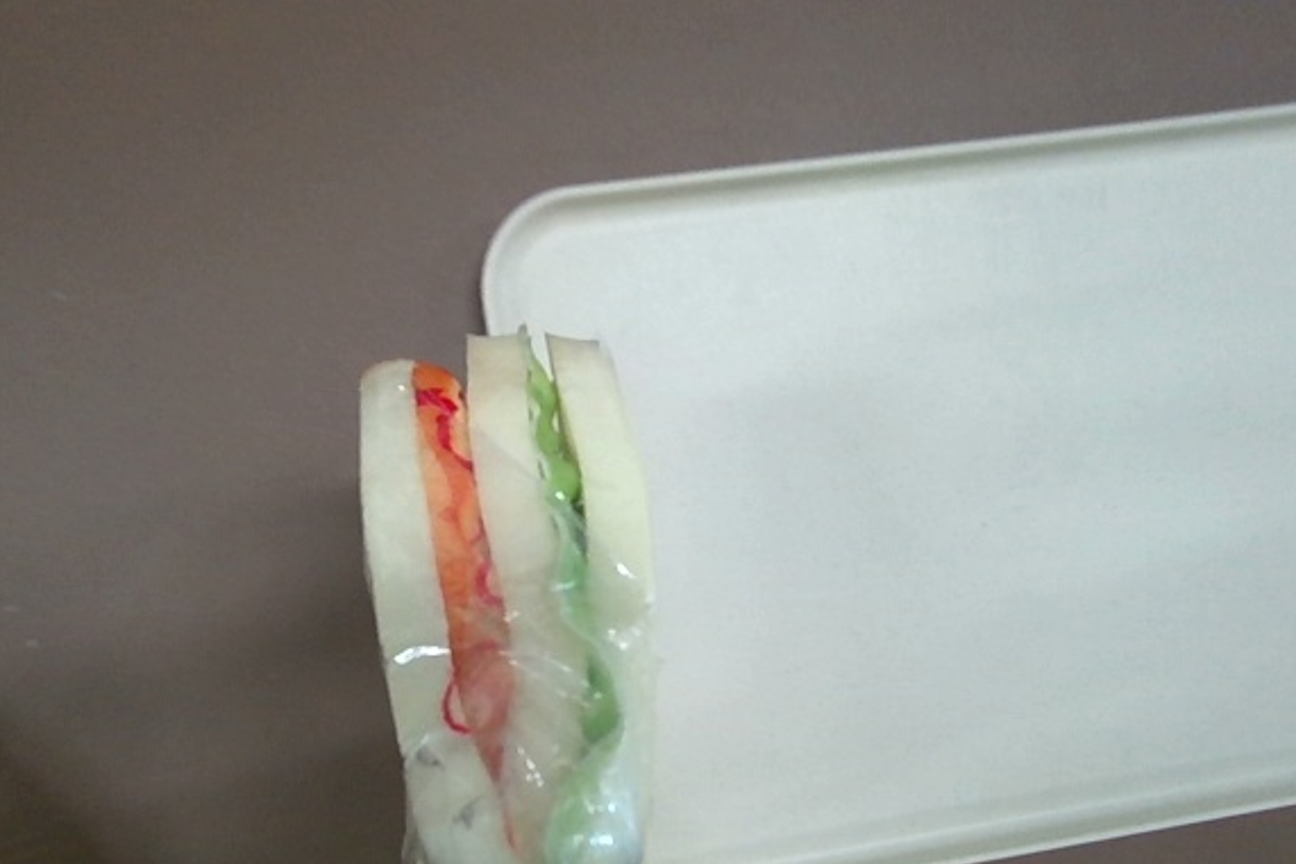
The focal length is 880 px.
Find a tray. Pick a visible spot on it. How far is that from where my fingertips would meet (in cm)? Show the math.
Where the fingertips would meet: at (549, 836), depth ≈ 16.3 cm
Tray: at (983, 407), depth ≈ 33.3 cm
Forward = object depth − fingertip depth = 33.3 − 16.3 = 17.0 cm
Right of the fingertips ≈ 15.2 cm
Down from the fingertips ≈ -10.8 cm
Total distance = √(forward² + right² + down²) = √(17.0² + 15.2² + (-10.8)²) = 25.2 cm
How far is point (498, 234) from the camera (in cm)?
30.7
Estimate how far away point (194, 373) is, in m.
0.308
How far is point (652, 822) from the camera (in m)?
0.337
